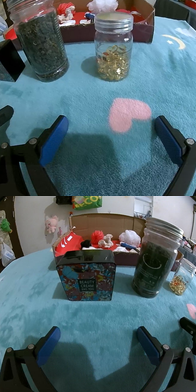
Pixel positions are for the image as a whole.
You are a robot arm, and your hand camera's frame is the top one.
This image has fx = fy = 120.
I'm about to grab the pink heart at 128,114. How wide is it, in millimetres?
Approx. 42 millimetres.
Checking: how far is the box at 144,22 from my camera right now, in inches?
Approx. 6.6 inches.
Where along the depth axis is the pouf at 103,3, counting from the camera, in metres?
Approx. 0.278 metres.
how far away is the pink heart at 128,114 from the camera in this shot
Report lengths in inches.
Approx. 4.6 inches.
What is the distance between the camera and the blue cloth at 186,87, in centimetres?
Approx. 13.6 centimetres.
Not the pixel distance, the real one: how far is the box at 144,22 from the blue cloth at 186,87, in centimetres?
Approx. 12.4 centimetres.
